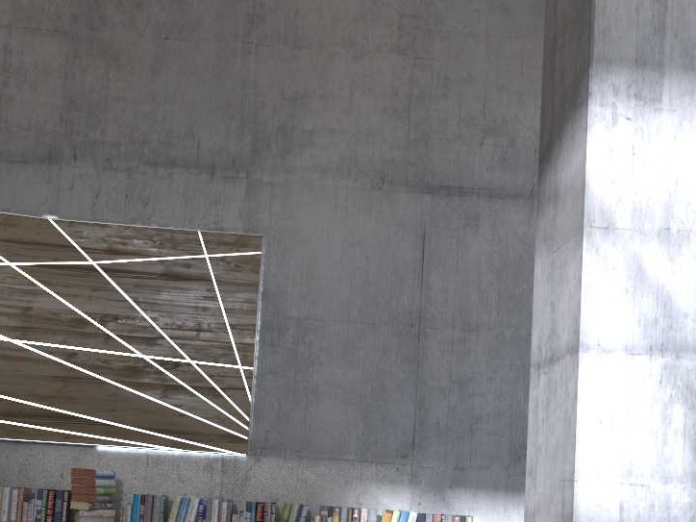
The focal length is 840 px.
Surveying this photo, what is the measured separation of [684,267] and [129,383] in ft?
13.1

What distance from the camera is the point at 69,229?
5796 mm

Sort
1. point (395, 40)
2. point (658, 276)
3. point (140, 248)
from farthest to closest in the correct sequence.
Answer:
point (395, 40) > point (140, 248) > point (658, 276)

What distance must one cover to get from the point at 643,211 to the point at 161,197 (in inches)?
160

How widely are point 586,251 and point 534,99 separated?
4061 mm

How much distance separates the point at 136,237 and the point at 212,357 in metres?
0.97

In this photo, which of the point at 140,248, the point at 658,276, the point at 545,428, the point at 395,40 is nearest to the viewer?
the point at 658,276

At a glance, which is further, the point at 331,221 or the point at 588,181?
the point at 331,221

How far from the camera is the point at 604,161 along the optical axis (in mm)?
2536

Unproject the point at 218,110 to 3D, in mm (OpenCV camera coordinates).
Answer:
(-908, -1036, 6132)

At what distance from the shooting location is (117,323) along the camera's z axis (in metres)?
5.67

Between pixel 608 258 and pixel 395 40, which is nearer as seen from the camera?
pixel 608 258

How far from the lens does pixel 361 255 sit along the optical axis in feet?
19.5

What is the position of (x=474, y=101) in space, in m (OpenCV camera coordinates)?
(0.89, -1.10, 6.28)

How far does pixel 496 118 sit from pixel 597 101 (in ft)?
12.3

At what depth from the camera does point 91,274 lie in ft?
18.8

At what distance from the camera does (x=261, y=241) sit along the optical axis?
5894mm

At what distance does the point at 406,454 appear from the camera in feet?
18.5

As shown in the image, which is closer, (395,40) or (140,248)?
(140,248)

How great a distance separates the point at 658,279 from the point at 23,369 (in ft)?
14.2

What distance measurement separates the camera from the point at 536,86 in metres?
6.35

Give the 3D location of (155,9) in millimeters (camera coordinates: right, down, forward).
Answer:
(-1363, -1745, 6281)

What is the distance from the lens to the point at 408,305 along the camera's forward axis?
19.3 feet
